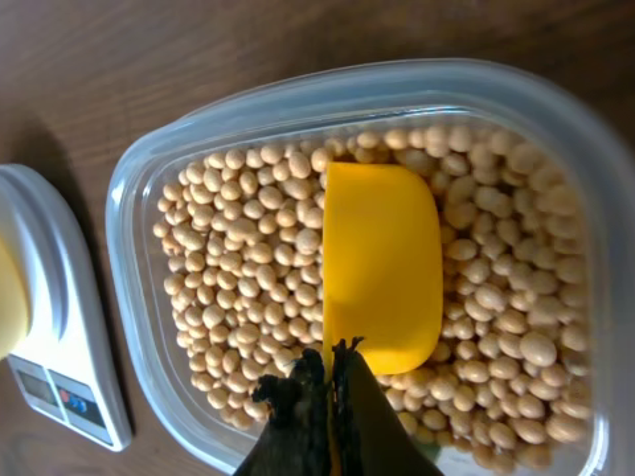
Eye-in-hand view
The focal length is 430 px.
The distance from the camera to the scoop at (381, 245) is 4 in.
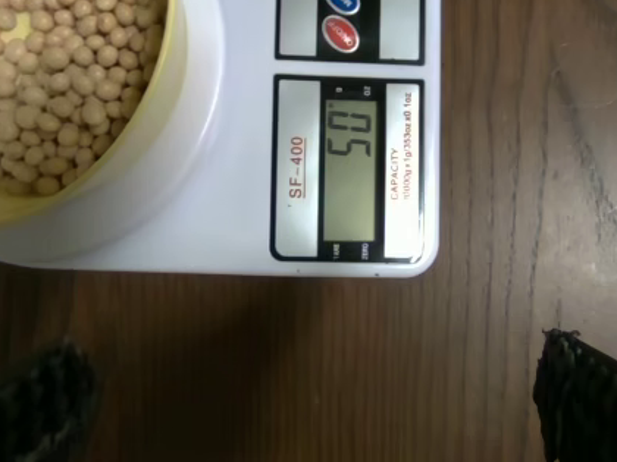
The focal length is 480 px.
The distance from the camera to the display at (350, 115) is 7 in.
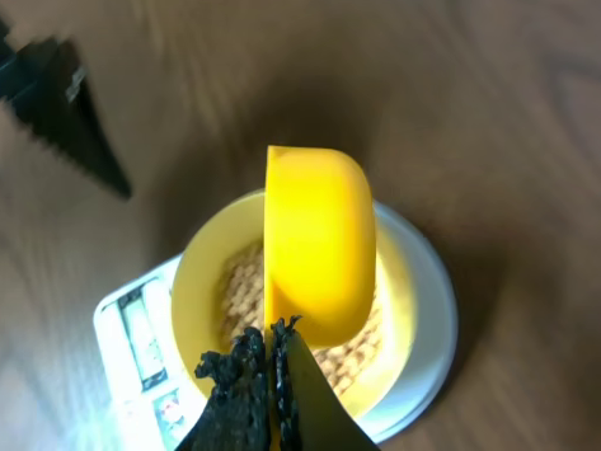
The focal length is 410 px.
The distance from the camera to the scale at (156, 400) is 10 in.
